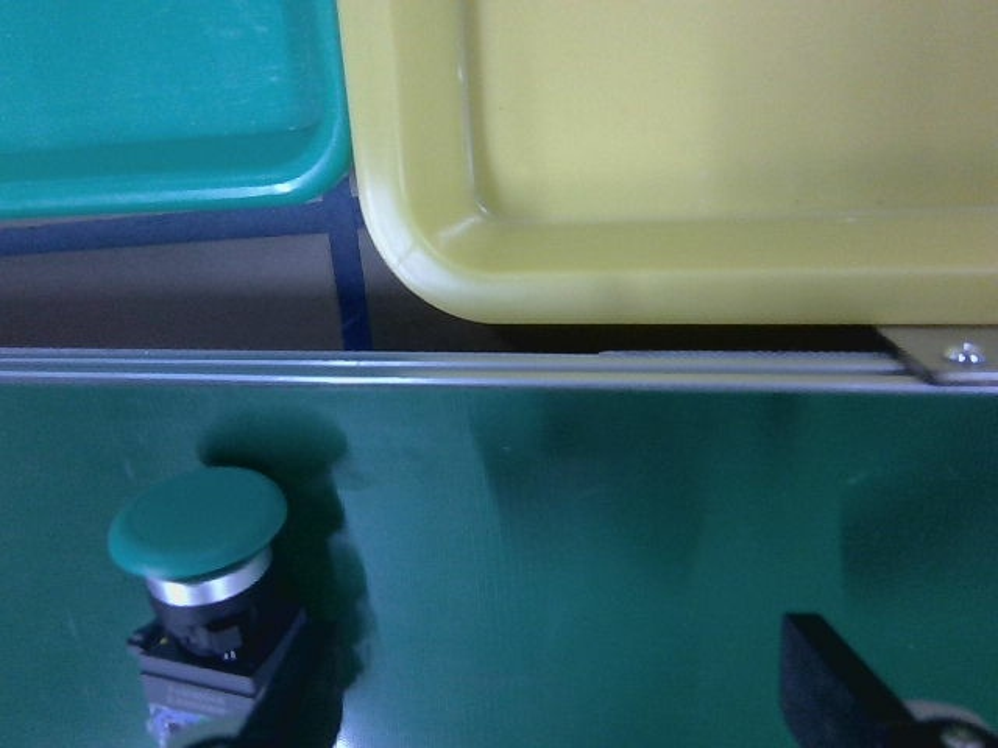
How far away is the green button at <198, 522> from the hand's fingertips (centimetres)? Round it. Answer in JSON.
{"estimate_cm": 9}

